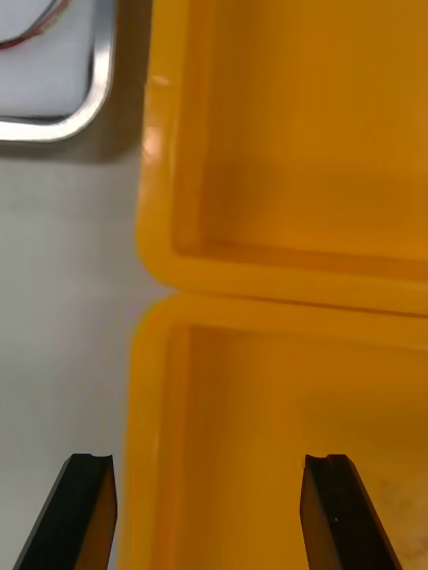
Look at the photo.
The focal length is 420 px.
The spot at pixel x=117, y=67 has a depth from the camera of 24.3 cm.
As far as I can tell, the spot at pixel x=426, y=311 is 18.4 cm from the camera.
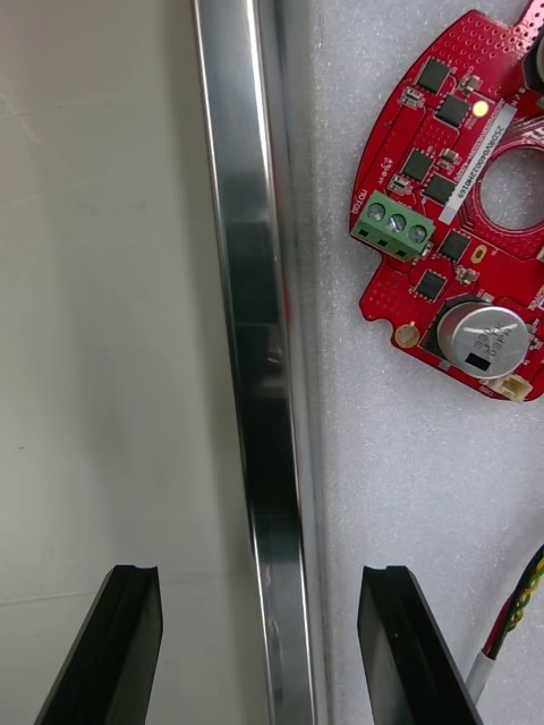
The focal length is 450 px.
The spot at pixel x=489, y=458 has a depth from the camera of 12.7 cm.
As far as I can tell, the spot at pixel x=92, y=397 is 12.2 cm from the camera.
